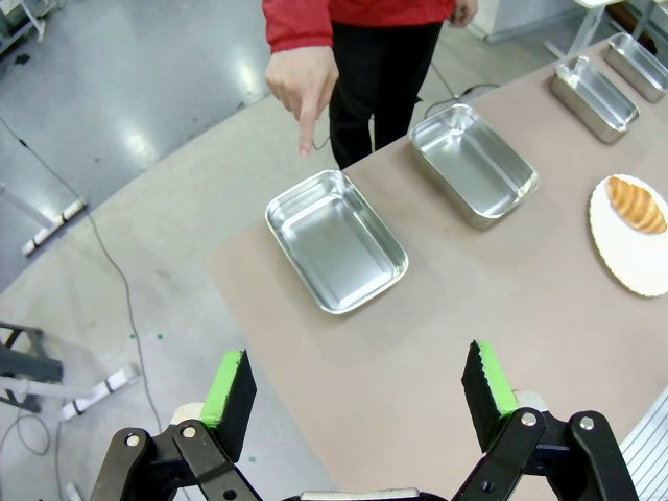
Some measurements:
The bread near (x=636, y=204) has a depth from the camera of 48 cm.
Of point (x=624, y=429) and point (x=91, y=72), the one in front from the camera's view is point (x=624, y=429).
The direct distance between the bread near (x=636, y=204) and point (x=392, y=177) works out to 42 cm.
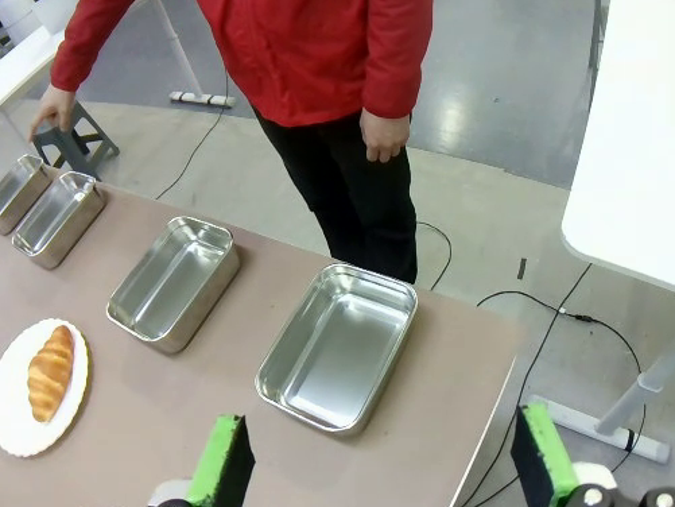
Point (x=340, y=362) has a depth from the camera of 56 cm.
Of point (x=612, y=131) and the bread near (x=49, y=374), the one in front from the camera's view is the bread near (x=49, y=374).
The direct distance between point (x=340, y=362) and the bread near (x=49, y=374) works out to 41 cm.
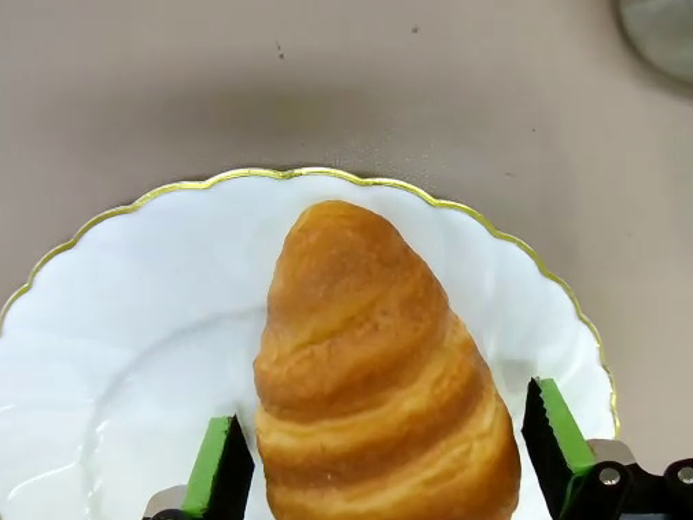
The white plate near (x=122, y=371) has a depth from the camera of 13 cm.
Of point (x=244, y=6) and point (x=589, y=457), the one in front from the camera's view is point (x=589, y=457).
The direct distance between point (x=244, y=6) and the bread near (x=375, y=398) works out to 10 cm.
